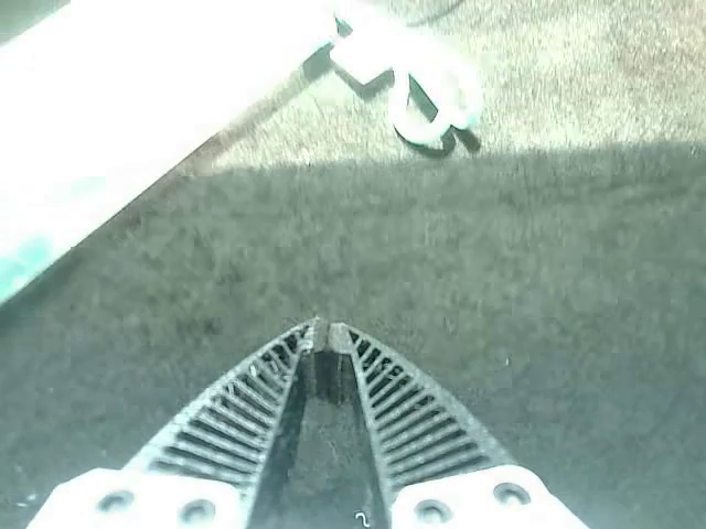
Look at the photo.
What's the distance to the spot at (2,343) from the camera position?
I'd estimate 19.6 cm.
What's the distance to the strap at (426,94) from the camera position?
I'd estimate 21.5 cm.
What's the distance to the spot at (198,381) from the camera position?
I'd estimate 17.8 cm.
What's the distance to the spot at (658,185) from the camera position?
I'd estimate 18.2 cm.
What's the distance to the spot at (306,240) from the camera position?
I'd estimate 19.5 cm.
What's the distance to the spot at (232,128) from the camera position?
I'd estimate 22.4 cm.
